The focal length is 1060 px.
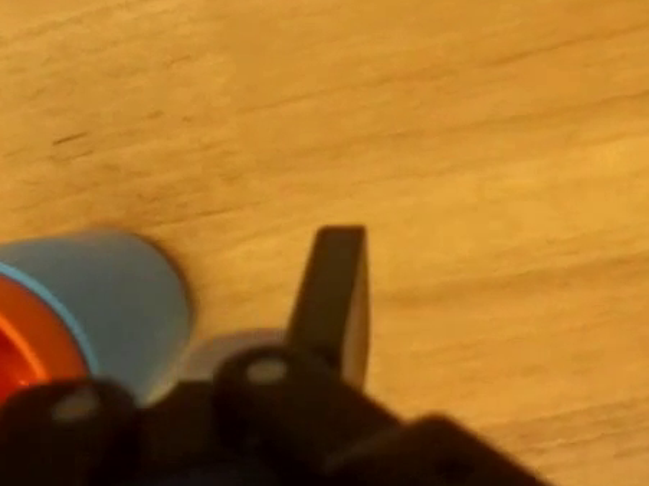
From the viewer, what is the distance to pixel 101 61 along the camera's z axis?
35.1 centimetres

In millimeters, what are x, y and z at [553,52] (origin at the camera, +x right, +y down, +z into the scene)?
(69, -57, 309)

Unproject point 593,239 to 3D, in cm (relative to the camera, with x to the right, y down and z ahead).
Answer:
(8.3, -0.1, 31.8)

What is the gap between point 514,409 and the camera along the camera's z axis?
1.108 ft

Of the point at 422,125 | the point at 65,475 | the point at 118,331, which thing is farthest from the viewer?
the point at 422,125

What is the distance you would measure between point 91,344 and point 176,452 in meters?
0.178

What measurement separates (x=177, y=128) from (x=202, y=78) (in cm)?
1.9

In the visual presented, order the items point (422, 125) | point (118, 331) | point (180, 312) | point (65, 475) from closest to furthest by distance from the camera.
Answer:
1. point (65, 475)
2. point (118, 331)
3. point (422, 125)
4. point (180, 312)

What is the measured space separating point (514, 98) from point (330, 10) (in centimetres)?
6.4

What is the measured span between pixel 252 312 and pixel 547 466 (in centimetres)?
10.8

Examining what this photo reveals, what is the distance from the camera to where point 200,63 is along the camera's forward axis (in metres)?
0.342

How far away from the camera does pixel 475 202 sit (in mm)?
326

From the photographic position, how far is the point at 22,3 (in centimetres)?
35.4

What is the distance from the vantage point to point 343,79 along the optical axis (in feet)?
1.081

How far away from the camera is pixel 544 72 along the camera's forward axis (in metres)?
0.311

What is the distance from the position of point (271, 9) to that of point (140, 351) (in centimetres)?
11.1

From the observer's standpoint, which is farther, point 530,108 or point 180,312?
point 180,312

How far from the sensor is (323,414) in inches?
4.30

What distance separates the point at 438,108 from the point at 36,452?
0.234m

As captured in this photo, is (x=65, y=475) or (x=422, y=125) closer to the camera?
(x=65, y=475)

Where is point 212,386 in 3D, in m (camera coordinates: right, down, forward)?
(-0.012, 0.015, 0.118)

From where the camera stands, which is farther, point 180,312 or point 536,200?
point 180,312

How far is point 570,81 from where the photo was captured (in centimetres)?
31.0
